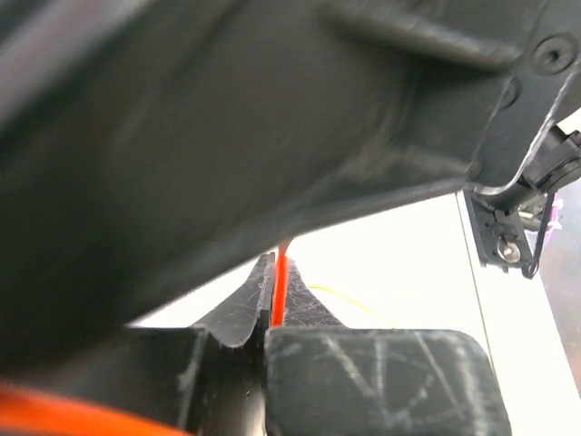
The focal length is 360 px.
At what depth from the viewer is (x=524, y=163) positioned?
2.81 inches

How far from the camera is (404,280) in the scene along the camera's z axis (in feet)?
1.282

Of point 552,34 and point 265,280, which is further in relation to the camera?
point 265,280

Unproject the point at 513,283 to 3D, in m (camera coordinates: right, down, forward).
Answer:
(0.263, 0.072, 0.420)

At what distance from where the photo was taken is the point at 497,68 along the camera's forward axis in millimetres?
63

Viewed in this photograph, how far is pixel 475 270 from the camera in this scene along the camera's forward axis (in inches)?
16.52

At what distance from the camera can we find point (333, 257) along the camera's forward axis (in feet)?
1.268

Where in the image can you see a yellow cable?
(351, 300)

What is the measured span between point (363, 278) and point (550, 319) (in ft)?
0.748

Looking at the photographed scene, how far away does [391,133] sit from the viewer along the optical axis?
0.063 metres

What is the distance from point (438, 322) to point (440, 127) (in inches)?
13.86

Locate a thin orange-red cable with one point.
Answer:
(280, 285)

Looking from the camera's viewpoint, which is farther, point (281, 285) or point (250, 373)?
point (281, 285)

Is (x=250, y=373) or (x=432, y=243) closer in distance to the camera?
(x=250, y=373)

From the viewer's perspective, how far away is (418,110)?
67 millimetres

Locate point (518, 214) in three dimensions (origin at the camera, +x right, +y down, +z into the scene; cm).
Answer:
(29.6, -1.1, 46.2)

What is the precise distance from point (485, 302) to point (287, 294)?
1.241 feet

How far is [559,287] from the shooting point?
434 mm

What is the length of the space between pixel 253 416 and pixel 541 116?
0.081 metres
